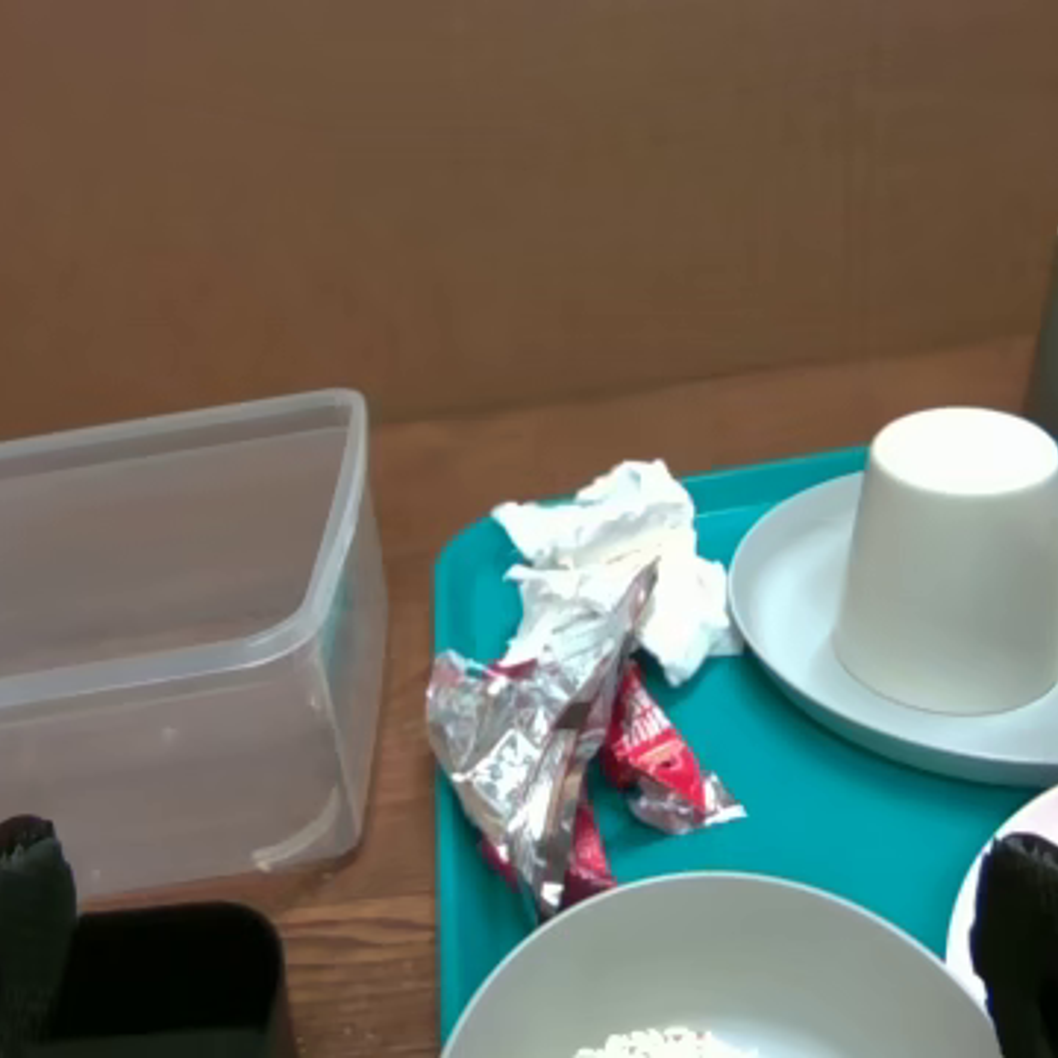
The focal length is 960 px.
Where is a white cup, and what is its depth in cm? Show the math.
Pixel: (950, 618)
Endpoints: (949, 409), (949, 712)
Apparent size = 712 − 409 = 303 px
Real size ≈ 10.2 cm
Depth = focal length × real size ÷ apparent size = 960 × 10.2 ÷ 303 = 32.3 cm
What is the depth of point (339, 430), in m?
0.398
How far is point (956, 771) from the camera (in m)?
0.297
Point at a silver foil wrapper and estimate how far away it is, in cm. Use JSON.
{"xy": [518, 718], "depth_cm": 29.1}
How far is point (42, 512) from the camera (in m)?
0.415
